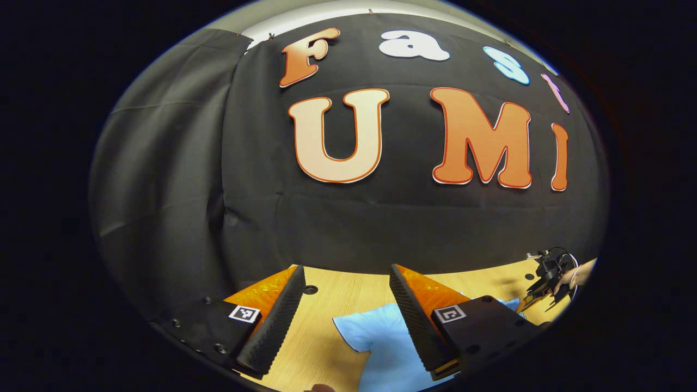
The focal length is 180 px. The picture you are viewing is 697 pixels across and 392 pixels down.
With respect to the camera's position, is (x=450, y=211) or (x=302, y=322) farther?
(x=450, y=211)

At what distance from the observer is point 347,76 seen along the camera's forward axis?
416 mm

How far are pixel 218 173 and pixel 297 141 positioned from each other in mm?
308

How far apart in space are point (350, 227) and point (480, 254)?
504 mm

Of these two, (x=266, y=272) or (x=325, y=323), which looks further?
(x=266, y=272)

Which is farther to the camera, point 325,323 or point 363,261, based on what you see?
point 363,261

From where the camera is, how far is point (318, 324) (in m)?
0.35

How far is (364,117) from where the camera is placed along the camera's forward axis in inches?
17.34

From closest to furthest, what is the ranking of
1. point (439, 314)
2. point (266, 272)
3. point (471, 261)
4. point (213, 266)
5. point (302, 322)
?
point (439, 314)
point (302, 322)
point (213, 266)
point (471, 261)
point (266, 272)

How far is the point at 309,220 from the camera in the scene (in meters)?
0.59

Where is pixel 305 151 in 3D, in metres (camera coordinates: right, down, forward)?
(-0.139, -0.183, 0.525)

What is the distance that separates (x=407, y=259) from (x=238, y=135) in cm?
78.1

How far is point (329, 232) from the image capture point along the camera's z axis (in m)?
0.59

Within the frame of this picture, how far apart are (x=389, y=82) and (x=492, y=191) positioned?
48.7cm

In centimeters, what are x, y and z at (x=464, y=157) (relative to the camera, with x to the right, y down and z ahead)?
(32.1, -14.0, 39.3)

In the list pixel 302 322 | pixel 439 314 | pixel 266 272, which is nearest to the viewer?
pixel 439 314

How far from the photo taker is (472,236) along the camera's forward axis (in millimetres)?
470

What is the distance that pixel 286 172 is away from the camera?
1.880 ft

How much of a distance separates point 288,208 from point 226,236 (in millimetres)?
271

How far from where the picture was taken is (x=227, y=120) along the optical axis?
1.489 feet

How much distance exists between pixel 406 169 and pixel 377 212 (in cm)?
17.2

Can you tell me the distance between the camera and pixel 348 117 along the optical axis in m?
0.46

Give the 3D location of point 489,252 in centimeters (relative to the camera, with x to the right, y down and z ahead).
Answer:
(53.1, 21.8, 47.0)
